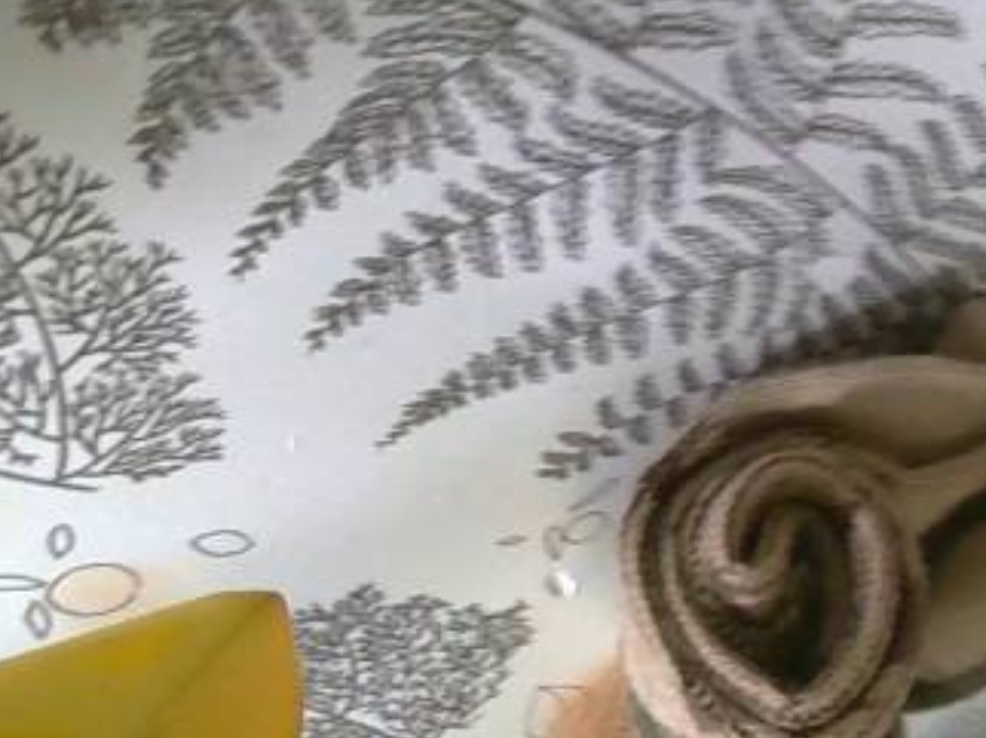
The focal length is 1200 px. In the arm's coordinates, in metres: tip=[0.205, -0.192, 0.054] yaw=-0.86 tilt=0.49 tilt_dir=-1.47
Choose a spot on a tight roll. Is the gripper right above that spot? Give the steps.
Tight roll: pixel (785, 571)
Spot straight below the gripper: (518, 287)
Error right in the image ≈ 0.020 m
Error up in the image ≈ -0.036 m
Image right, in the arm's axes = (cos(yaw), sin(yaw)) = (cos(-0.86), sin(-0.86)) = (0.652, -0.758)
Image up, in the arm's axes = (-sin(yaw), cos(yaw)) = (0.758, 0.652)
Move = error right × image right + error up × image up = 0.020 × (0.652, -0.758) + (-0.036) × (0.758, 0.652) = (-0.014, -0.039) m
Target = tip + move = (0.205, -0.192) + (-0.014, -0.039) = (0.191, -0.231) m
Length of the move = √((-0.014)² + (-0.039)²) = 0.041 m
Lined up (within 0.02 m)? 0.041 ≥ 0.02, so no
